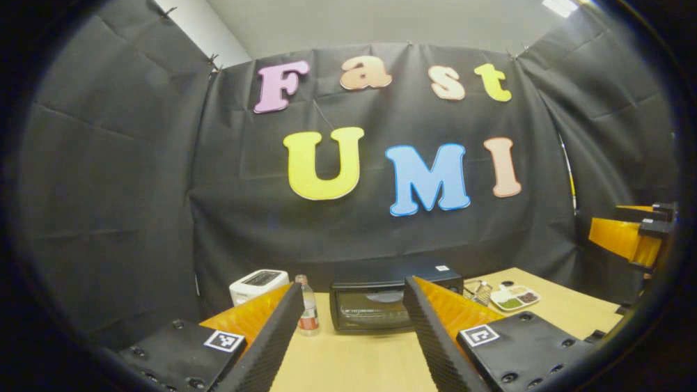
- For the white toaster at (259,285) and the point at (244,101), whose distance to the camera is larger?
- the point at (244,101)
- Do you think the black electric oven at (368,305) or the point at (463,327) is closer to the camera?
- the point at (463,327)
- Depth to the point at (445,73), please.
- 979 mm
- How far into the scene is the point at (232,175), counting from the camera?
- 940 mm
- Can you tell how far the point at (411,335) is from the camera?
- 480 mm
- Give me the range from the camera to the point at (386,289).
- 504 mm
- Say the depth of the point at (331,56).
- 1000 mm
